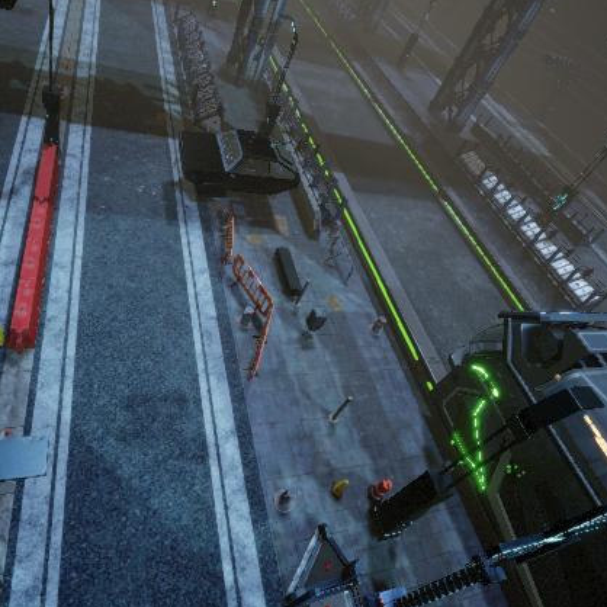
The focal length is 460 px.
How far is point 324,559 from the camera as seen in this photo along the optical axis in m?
9.86

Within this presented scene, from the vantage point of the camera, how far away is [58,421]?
991 cm

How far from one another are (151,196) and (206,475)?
9099 millimetres

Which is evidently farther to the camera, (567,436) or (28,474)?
(567,436)

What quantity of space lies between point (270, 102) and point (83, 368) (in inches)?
463

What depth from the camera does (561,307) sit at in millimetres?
20329

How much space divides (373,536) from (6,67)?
20.1 metres

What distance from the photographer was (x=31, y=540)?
28.3ft

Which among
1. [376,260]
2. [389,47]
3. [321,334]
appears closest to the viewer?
[321,334]

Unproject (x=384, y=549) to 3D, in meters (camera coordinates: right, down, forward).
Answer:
(1.71, 5.18, 10.86)

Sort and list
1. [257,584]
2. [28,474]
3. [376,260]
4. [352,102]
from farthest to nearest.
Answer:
[352,102], [376,260], [257,584], [28,474]

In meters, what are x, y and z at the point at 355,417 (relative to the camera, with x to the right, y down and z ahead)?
(1.32, 2.86, 12.66)

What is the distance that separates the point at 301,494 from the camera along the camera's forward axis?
10.9 m

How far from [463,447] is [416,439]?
1.26 metres

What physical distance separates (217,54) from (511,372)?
2224cm

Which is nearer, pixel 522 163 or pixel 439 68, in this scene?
pixel 522 163

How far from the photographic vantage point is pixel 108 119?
16.9m

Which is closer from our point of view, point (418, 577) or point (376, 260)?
point (418, 577)

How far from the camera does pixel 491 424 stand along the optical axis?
12.0 m

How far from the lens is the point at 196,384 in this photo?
38.0 ft

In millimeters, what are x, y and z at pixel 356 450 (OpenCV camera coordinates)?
(1285, 3519, 12081)

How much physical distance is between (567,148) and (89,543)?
38502 mm

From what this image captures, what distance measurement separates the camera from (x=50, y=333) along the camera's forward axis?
10982 mm
